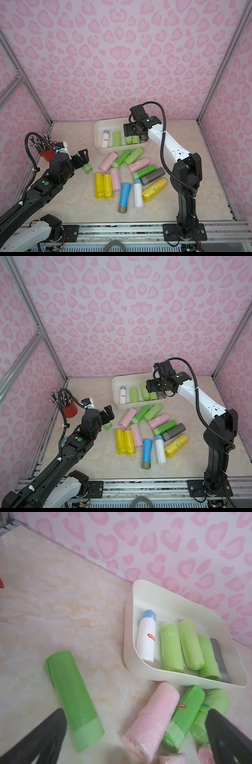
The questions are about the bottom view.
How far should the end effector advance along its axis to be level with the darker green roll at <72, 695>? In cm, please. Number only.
9.9

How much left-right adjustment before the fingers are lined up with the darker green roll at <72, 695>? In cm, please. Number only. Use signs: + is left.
9.8

